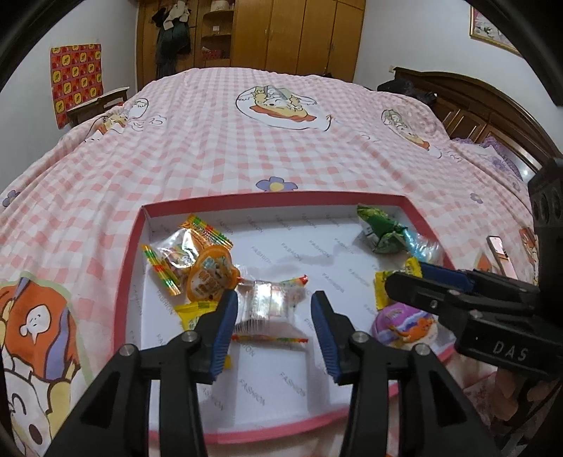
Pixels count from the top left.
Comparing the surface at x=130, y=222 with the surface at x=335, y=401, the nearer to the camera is the surface at x=335, y=401.
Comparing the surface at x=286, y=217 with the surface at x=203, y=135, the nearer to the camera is the surface at x=286, y=217.
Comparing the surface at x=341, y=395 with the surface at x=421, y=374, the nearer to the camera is the surface at x=421, y=374.
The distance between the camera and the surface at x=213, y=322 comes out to 3.4in.
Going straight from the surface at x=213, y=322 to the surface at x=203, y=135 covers 14.1in.
